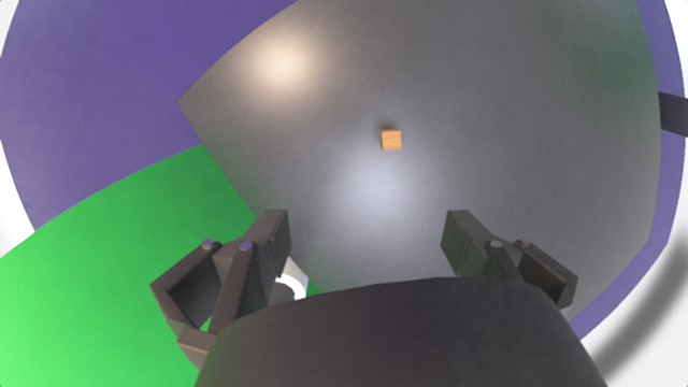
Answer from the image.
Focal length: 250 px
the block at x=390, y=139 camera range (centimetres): 30.1
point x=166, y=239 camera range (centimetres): 45.1
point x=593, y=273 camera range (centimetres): 44.9
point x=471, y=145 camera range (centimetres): 32.5
